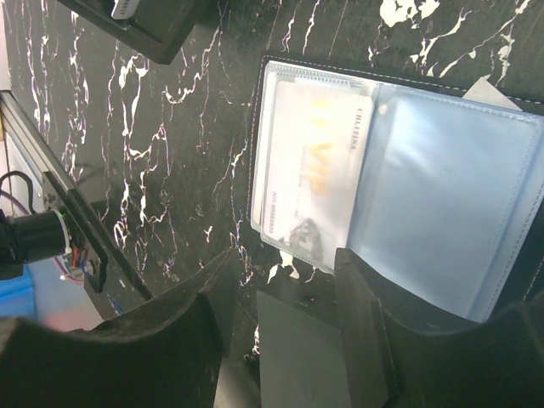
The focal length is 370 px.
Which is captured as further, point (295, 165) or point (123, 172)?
point (123, 172)

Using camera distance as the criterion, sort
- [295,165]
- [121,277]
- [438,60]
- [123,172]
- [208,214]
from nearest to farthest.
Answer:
[438,60], [295,165], [208,214], [123,172], [121,277]

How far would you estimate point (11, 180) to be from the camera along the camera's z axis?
742mm

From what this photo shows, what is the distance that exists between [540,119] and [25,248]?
531 mm

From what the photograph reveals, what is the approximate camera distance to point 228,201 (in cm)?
25.5

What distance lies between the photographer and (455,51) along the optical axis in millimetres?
135

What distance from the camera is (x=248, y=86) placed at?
21.7 cm

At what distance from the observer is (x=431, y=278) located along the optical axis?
0.490 feet

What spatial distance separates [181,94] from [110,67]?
0.383ft

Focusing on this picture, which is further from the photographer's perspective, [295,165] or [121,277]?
[121,277]

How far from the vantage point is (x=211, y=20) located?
22.8 centimetres

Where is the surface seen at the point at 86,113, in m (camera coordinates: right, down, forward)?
(-0.197, -0.096, 0.401)

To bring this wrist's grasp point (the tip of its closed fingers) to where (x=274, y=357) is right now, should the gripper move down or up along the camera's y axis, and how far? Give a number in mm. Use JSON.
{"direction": "down", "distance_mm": 69}

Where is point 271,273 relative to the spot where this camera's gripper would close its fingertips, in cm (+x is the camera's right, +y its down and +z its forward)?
(-0.6, 2.4, 9.0)

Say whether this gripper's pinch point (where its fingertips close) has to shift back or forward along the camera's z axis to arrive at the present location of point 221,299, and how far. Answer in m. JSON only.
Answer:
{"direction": "back", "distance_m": 0.036}

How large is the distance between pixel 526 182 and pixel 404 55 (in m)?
0.069

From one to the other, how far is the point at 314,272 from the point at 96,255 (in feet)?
1.130

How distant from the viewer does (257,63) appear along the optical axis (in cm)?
20.9

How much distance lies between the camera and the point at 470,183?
0.131 m

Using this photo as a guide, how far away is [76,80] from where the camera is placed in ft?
1.315

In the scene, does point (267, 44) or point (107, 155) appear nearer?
point (267, 44)

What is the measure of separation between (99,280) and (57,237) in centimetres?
8.2

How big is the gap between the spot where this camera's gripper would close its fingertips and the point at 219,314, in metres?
0.047

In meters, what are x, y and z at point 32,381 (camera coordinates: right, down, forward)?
(-0.024, 0.018, 0.037)

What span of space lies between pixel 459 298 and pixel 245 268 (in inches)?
5.86

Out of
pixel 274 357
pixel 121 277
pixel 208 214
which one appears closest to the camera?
pixel 274 357

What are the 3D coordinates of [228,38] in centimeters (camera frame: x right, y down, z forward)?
(-2.6, -9.8, 22.1)
